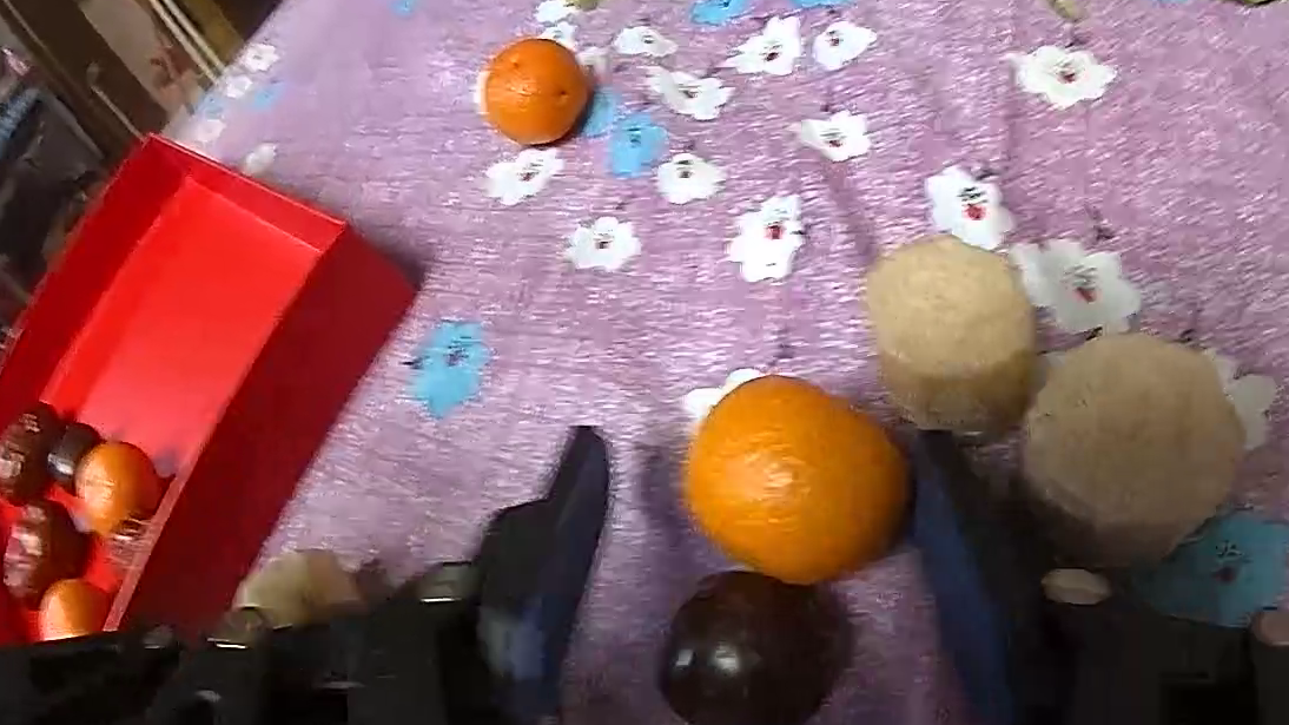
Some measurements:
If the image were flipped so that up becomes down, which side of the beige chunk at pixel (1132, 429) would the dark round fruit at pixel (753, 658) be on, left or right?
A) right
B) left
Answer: B
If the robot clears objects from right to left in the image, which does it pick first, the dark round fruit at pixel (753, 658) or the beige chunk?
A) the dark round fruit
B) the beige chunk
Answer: B
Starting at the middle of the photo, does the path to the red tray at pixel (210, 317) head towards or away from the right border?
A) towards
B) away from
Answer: B
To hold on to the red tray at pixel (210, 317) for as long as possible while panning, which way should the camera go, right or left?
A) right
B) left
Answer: B
